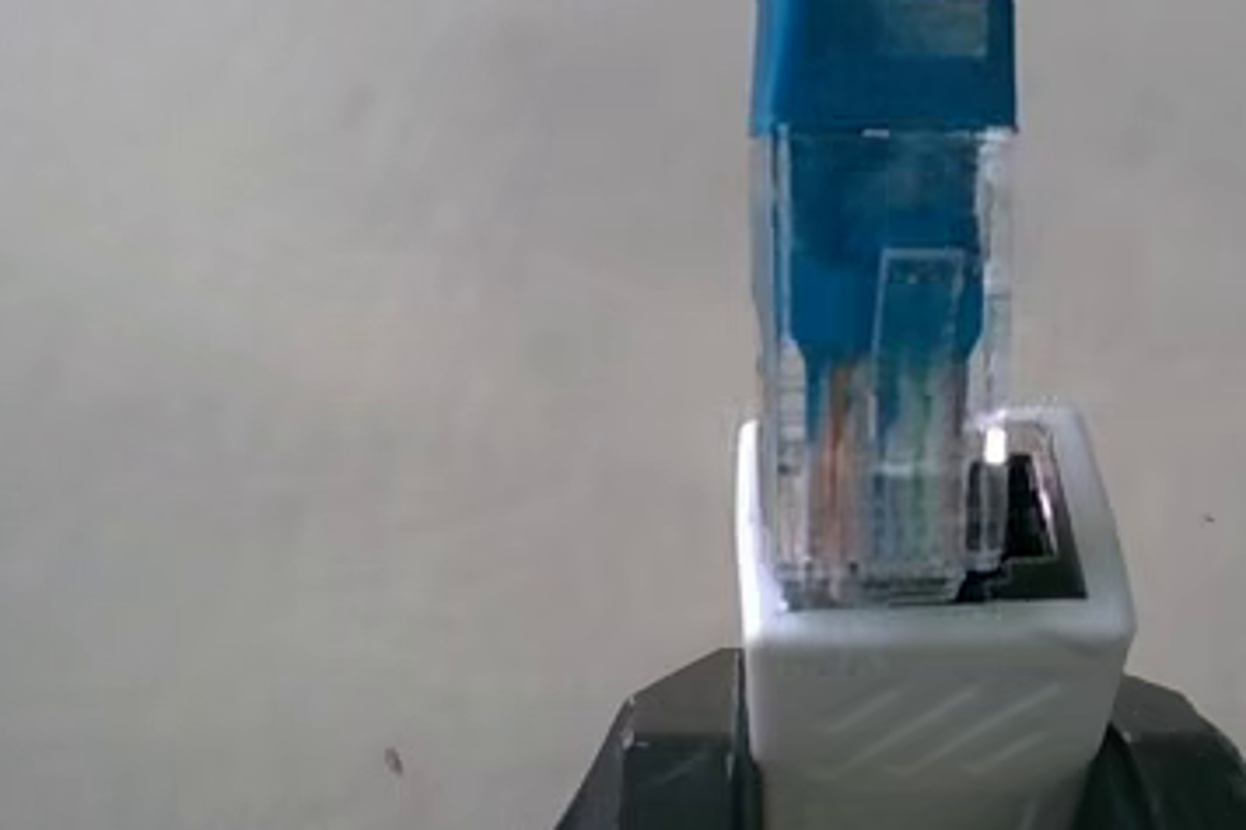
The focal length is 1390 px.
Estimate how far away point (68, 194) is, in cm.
13.2
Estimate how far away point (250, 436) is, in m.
0.12
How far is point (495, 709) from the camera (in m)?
0.11
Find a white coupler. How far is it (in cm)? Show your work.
Pixel: (929, 765)
Edges: (746, 697), (1120, 674)
Apparent size = sqrt((1120 - 746)^2 + (697 - 674)^2) = 375 px
Physical size: about 2.1 cm
Depth = focal length * physical size / apparent size = 1390 * 2.1 / 375 = 7.8 cm
